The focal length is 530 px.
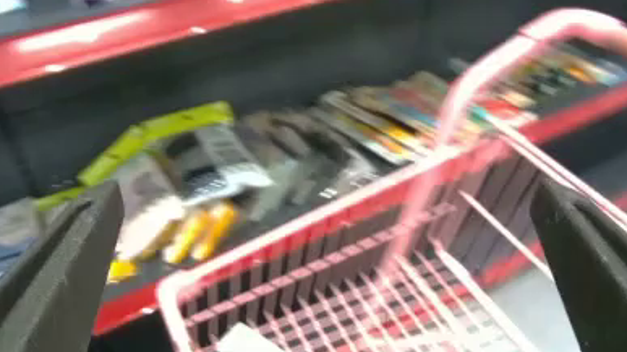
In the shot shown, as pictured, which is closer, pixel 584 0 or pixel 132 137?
pixel 132 137

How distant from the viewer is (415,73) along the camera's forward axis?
128.7 centimetres

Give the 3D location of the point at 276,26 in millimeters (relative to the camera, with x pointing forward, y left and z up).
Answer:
(1038, 76, 281)

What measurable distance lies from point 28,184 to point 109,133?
0.576ft

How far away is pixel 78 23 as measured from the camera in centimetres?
54.9

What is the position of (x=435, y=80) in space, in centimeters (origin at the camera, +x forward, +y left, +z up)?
(122.3, -26.6, 20.8)

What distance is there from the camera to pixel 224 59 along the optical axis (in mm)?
1026

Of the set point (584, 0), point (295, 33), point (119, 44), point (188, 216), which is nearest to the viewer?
point (119, 44)

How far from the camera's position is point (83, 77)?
901 millimetres

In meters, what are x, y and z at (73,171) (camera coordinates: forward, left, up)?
(0.987, 0.461, 0.007)

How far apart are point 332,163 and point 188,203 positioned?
27.5 centimetres

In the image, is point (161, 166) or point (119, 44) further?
point (161, 166)

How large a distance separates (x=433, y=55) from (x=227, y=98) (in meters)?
0.518

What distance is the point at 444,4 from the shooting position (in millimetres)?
1220

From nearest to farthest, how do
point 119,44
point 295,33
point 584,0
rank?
point 119,44, point 295,33, point 584,0

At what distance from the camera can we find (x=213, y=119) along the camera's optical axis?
985 mm

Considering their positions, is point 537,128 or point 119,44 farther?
point 537,128

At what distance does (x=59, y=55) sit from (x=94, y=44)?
3.8cm

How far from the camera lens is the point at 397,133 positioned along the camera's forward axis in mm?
1058

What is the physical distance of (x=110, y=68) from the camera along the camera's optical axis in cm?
91.7

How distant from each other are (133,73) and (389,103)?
51.6cm

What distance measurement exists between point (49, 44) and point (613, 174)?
4.847 feet

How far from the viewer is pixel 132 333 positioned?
1027 millimetres
